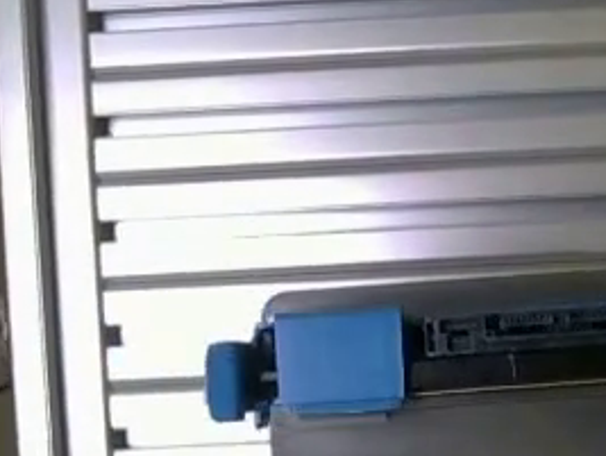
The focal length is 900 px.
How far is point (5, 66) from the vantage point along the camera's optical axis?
36.9cm

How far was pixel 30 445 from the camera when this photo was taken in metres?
0.355

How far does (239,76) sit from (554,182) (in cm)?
12.7

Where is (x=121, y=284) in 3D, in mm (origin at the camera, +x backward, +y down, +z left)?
(-359, 23, 69)

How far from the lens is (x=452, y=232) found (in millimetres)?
341

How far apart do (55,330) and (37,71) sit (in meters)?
0.101

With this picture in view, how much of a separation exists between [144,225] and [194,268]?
2.6 centimetres

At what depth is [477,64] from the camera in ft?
1.131

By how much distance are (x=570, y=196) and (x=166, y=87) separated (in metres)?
0.160

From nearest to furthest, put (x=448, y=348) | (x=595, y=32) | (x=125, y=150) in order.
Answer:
(x=448, y=348) < (x=595, y=32) < (x=125, y=150)

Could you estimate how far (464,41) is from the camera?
346 millimetres

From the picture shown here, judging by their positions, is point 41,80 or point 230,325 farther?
point 41,80

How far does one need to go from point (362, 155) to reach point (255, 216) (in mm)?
47

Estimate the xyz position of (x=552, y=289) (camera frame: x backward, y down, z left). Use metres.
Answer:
(-0.328, 0.023, -0.094)

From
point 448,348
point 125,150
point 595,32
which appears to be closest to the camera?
point 448,348

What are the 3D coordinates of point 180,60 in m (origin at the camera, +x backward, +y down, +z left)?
(-0.363, -0.063, 0.045)

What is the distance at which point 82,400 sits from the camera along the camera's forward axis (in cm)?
35.6

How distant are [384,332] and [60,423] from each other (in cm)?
21.9

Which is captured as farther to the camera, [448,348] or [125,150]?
[125,150]

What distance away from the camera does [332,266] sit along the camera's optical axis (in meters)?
0.347

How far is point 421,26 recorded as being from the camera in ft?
1.146

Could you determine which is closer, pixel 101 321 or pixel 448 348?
pixel 448 348

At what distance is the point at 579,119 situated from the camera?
13.27 inches
